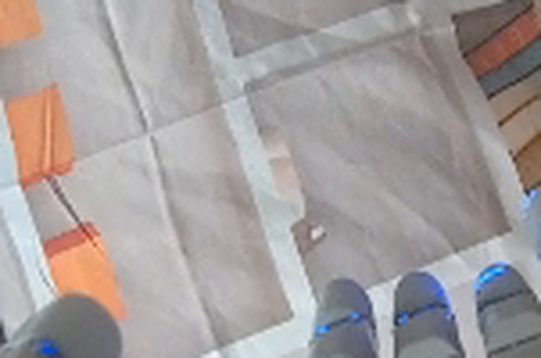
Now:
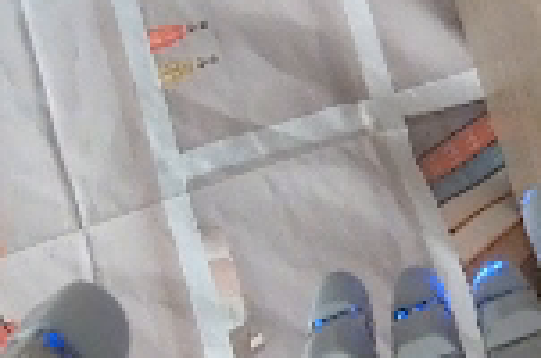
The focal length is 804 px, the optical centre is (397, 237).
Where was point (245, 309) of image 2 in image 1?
[305, 203]
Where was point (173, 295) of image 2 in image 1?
[236, 192]
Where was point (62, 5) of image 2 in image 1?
out of view
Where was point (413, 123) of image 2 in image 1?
[460, 20]
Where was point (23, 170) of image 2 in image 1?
[89, 79]
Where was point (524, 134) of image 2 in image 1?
out of view
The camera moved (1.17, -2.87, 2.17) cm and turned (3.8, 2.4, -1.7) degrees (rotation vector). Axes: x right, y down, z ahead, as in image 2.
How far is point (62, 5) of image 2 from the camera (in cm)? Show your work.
In image 1: out of view, so can't triangulate
Depth: about 53.2 cm
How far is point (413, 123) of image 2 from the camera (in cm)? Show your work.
In image 1: (460, 20)
Lens distortion: small, but non-square pixels can throw off triangulation
Depth: about 52.6 cm
